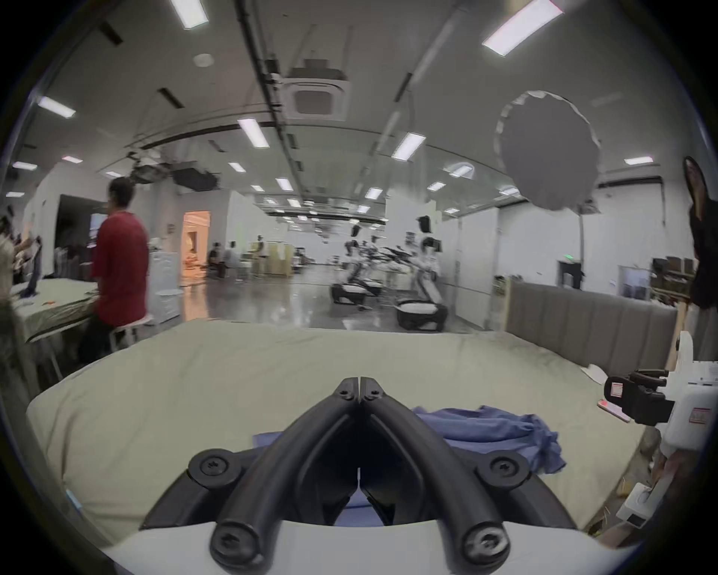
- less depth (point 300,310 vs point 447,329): point 447,329
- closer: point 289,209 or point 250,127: point 250,127
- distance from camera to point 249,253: 6.83 meters
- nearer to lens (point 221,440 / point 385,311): point 221,440
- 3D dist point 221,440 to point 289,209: 8.53 meters
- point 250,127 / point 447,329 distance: 5.16 meters
